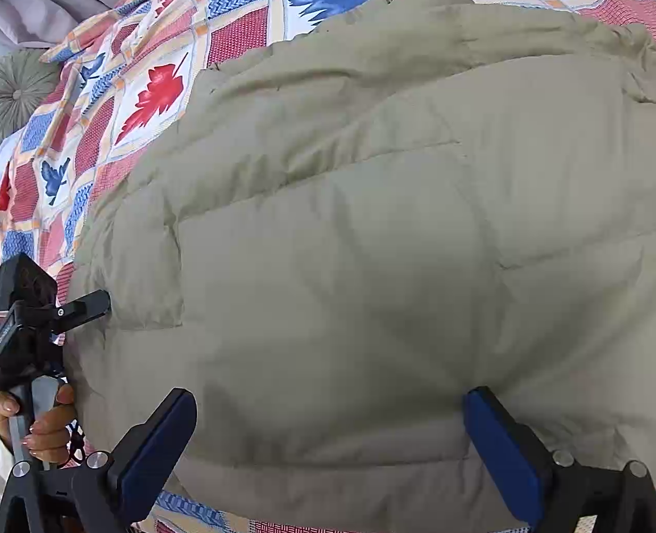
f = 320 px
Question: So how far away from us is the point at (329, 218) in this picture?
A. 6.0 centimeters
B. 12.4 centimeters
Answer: B

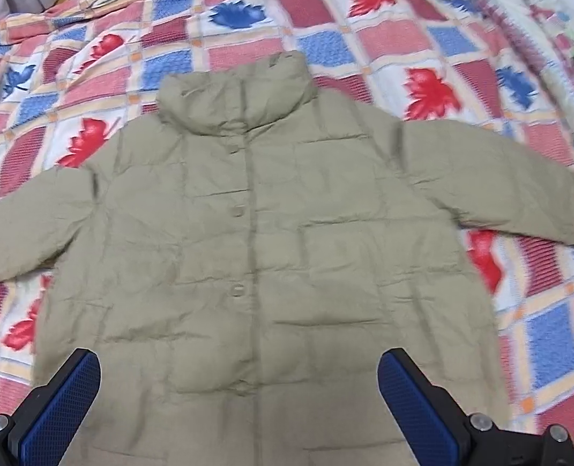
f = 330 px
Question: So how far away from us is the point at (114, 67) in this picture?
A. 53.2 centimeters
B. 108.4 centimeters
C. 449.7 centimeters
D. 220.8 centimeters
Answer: A

